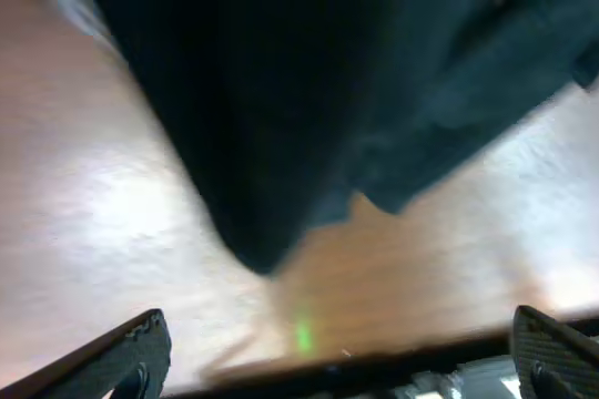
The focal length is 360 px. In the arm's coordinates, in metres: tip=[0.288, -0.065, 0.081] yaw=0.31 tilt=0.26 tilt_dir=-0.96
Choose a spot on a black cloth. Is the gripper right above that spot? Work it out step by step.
Black cloth: at (318, 100)
Going straight down, the gripper lands at: (326, 145)
Gap right in the image ≈ -0.002 m
Gap up in the image ≈ 0.022 m
Image right, in the arm's axes = (cos(yaw), sin(yaw)) = (cos(0.31), sin(0.31)) = (0.952, 0.305)
Image up, in the arm's axes = (-sin(yaw), cos(yaw)) = (-0.305, 0.952)
Move = gap right · image right + gap up · image up = -0.002 · (0.952, 0.305) + 0.022 · (-0.305, 0.952) = (-0.009, 0.020) m
Target = tip + move = (0.288, -0.065) + (-0.009, 0.020) = (0.279, -0.045) m
Length of the move = √((-0.009)² + 0.020²) = 0.022 m
Lined up (within 0.02 m)? 0.022 ≥ 0.02, so no
